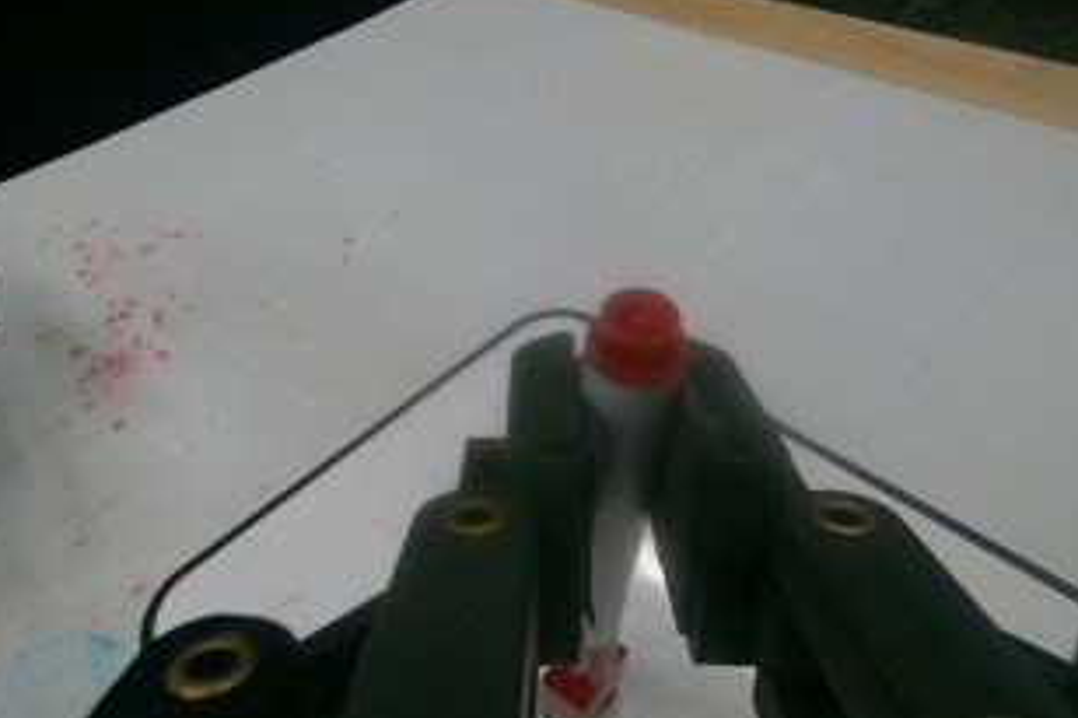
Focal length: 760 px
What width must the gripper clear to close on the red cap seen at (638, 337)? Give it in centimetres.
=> 1.1
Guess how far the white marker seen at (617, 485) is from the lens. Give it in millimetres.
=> 96
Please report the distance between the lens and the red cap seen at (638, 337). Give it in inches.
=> 3.4
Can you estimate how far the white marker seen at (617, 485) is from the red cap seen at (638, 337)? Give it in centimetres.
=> 2.0
